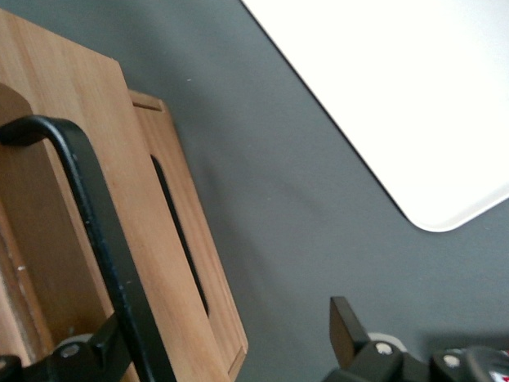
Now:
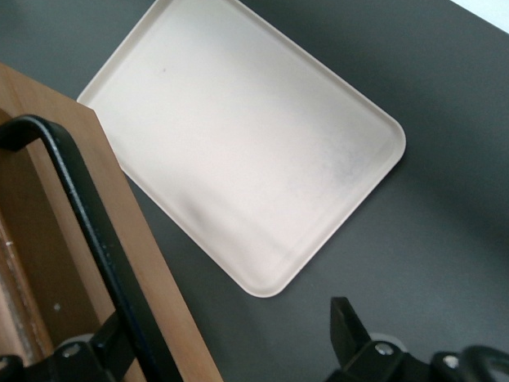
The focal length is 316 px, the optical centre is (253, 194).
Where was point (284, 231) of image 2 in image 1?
[474, 162]
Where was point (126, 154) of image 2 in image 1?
[288, 34]
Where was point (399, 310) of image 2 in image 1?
out of view
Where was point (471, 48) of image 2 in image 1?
out of view
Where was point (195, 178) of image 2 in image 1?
[374, 79]
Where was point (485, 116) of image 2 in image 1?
out of view
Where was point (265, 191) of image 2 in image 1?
[464, 109]
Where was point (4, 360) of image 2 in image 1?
on the gripper
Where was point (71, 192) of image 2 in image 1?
moved
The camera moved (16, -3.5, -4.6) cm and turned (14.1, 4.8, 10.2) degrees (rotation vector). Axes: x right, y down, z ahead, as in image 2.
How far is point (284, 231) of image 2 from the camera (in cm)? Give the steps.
Match in image 1: (474, 162)
Lens distortion: small
Corrected for the turn = (474, 162) rotated by (-14.1, -4.8, -10.2) degrees = (433, 205)
Disparity in x = 433 - 284 = 149 px
Pixels from centre = 433 - 253 = 180 px
Depth = (focal length · move right - pixels from centre · move ahead) / disparity = (316 · 16 - 180 · (-4.6)) / 149 = (5056 - (-828)) / 149 = 5884 / 149 = 39.5 cm
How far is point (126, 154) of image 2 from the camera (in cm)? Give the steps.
Match in image 1: (288, 34)
Lens distortion: small
Corrected for the turn = (288, 34) rotated by (-14.1, -4.8, -10.2) degrees = (240, 121)
Disparity in x = 240 - 126 = 114 px
Pixels from centre = 240 - 253 = -13 px
Depth = (focal length · move right - pixels from centre · move ahead) / disparity = (316 · 16 - (-13) · (-4.6)) / 114 = (5056 - 59.8) / 114 = 4996.2 / 114 = 43.8 cm
